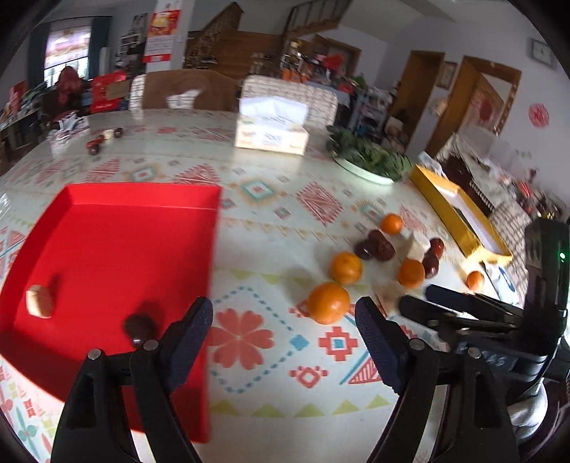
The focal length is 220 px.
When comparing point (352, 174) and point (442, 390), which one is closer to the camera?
point (442, 390)

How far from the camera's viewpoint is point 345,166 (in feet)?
1.38

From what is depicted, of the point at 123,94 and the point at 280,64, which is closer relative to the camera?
the point at 123,94

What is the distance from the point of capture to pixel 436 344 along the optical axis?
18.0 centimetres

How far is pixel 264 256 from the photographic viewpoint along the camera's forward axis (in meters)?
0.22

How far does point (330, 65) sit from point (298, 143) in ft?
9.53

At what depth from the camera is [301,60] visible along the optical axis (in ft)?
6.93

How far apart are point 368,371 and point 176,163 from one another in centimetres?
37.8

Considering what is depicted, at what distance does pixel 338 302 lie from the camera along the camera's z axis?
0.534 ft

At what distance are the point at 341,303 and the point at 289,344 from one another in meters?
0.05

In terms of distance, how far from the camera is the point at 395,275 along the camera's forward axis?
0.24 m

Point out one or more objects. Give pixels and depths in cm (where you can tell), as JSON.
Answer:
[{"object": "red tray", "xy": [107, 235], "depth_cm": 18.2}, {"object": "orange", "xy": [328, 303], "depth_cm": 16.1}, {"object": "dark fruit", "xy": [139, 326], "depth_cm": 11.9}, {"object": "pale cube", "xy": [39, 301]}]

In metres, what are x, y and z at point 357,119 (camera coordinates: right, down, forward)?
(1.310, -2.164, 3.337)

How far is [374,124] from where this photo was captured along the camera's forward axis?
328.9cm

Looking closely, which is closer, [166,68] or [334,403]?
[334,403]

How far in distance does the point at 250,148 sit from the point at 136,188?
241 millimetres

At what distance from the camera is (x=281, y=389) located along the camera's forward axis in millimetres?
134

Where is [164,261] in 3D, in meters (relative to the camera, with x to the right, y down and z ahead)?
(-0.112, 0.020, 0.182)
